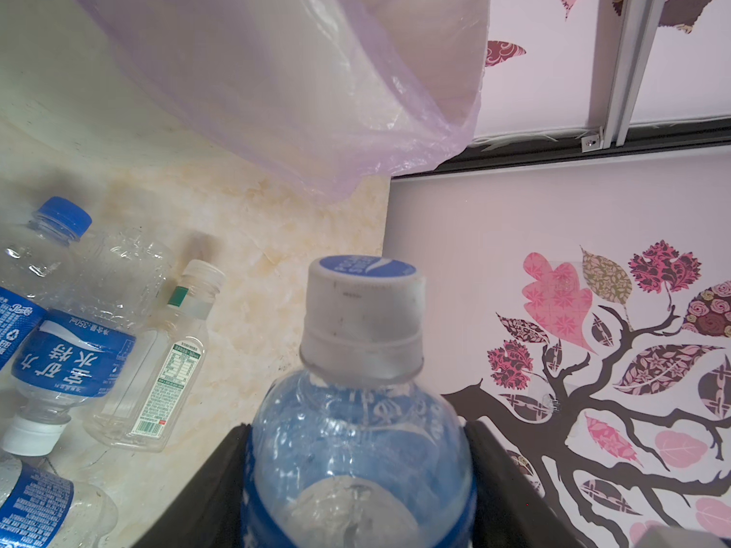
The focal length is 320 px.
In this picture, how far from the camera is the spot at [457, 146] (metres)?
0.157

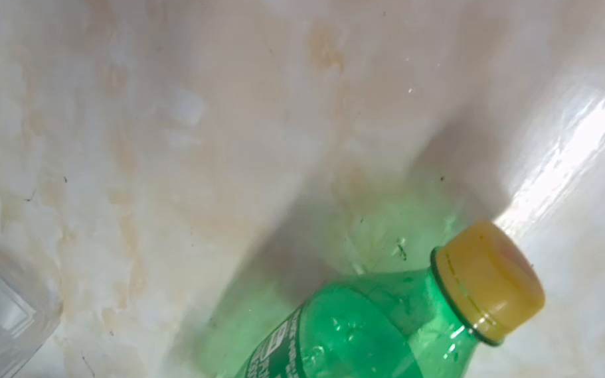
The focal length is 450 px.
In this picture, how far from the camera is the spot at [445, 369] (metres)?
0.124

